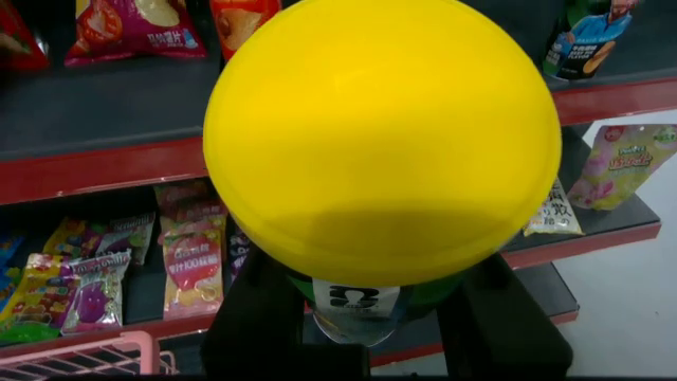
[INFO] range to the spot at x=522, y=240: 73cm
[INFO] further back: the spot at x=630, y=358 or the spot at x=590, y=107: The spot at x=630, y=358
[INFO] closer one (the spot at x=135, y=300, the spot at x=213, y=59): The spot at x=213, y=59
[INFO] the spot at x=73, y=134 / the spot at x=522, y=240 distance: 78cm
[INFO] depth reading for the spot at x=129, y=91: 39cm
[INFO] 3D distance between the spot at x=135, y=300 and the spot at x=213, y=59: 49cm
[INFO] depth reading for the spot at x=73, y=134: 33cm
